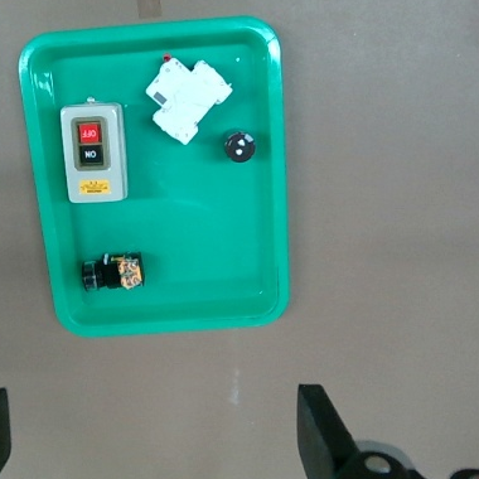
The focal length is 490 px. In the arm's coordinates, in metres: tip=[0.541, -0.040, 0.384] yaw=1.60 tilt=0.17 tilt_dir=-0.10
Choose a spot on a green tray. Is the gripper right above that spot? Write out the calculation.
Green tray: pixel (203, 217)
Spot straight below the gripper: (184, 177)
Error right in the picture ≈ 0.021 m
Error up in the picture ≈ -0.047 m
Picture right, in the arm's axes = (cos(yaw), sin(yaw)) = (cos(1.60), sin(1.60)) = (-0.029, 1.000)
Picture up, in the arm's axes = (-sin(yaw), cos(yaw)) = (-1.000, -0.029)
Move = error right × picture right + error up × picture up = 0.021 × (-0.029, 1.000) + (-0.047) × (-1.000, -0.029) = (0.046, 0.022) m
New position = tip + move = (0.541, -0.040) + (0.046, 0.022) = (0.587, -0.018) m
Length of the move = √(0.046² + 0.022²) = 0.051 m
Lined up (within 0.02 m)? 0.051 ≥ 0.02, so no
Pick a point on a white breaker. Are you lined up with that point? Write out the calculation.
White breaker: pixel (184, 92)
Spot straight below the gripper: (184, 177)
Error right in the picture ≈ 0.004 m
Error up in the picture ≈ 0.092 m
Picture right, in the arm's axes = (cos(yaw), sin(yaw)) = (cos(1.60), sin(1.60)) = (-0.029, 1.000)
Picture up, in the arm's axes = (-sin(yaw), cos(yaw)) = (-1.000, -0.029)
Move = error right × picture right + error up × picture up = 0.004 × (-0.029, 1.000) + 0.092 × (-1.000, -0.029) = (-0.092, 0.001) m
New position = tip + move = (0.541, -0.040) + (-0.092, 0.001) = (0.449, -0.039) m
Length of the move = √((-0.092)² + 0.001²) = 0.092 m
Lined up (within 0.02 m)? 0.092 ≥ 0.02, so no
